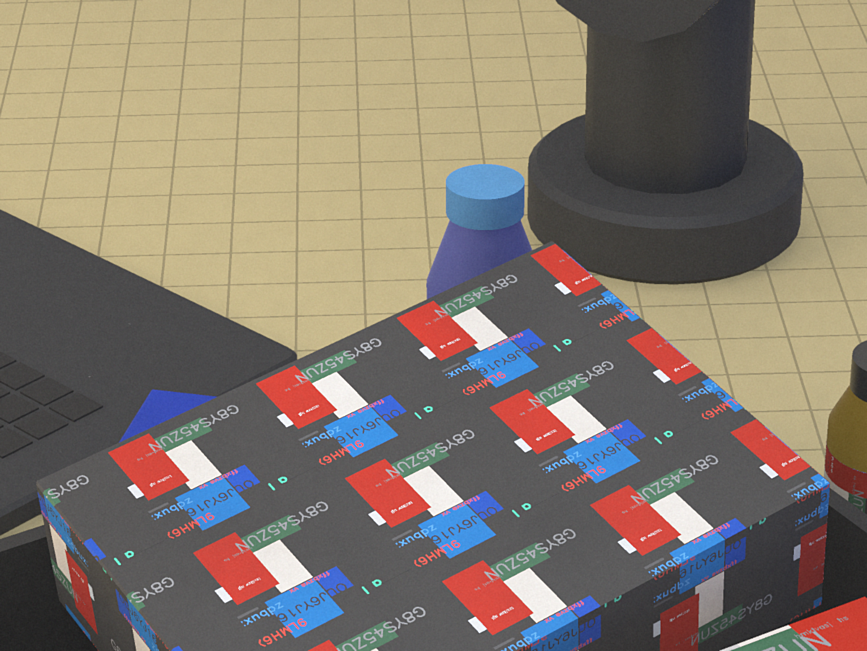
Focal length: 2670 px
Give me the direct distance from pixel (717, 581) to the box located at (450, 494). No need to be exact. Roughly 91 mm.
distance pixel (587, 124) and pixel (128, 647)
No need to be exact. Roughly 472 mm.
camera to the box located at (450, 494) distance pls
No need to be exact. Roughly 875 mm.
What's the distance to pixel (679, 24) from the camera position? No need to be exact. Roughly 1175 mm.
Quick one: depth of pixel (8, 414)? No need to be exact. Roughly 1119 mm.
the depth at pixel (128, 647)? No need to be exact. Roughly 870 mm.
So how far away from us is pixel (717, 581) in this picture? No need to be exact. Roughly 864 mm.
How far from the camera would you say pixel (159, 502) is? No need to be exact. Roughly 878 mm.
